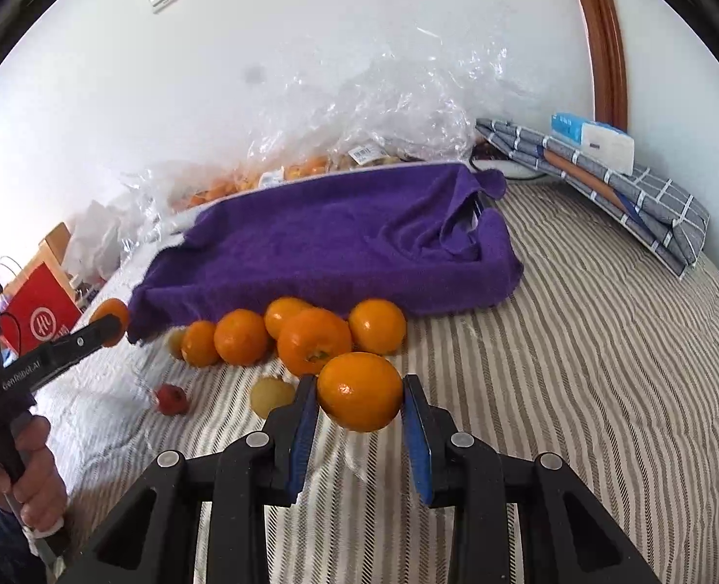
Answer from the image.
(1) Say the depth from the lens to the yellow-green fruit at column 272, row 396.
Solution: Looks like 15.1 centimeters.
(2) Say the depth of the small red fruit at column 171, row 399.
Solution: Looks like 16.4 centimeters.
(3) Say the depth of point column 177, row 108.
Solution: Looks like 44.8 centimeters.
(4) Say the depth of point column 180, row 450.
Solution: Looks like 14.7 centimeters.
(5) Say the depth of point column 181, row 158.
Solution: Looks like 51.5 centimeters.
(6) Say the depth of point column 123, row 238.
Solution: Looks like 37.2 centimeters.
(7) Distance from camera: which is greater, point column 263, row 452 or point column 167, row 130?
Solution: Point column 167, row 130 is further away.
